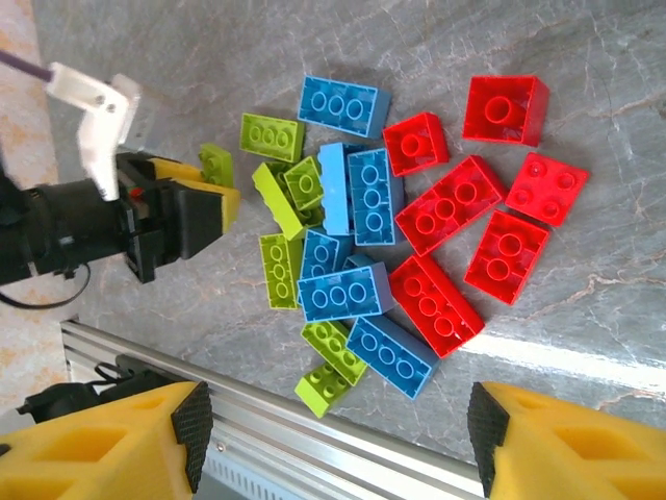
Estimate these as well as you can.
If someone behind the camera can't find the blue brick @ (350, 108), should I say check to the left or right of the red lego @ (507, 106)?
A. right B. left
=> B
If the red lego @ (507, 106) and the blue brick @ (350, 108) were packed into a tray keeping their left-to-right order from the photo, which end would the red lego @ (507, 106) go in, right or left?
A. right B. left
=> A
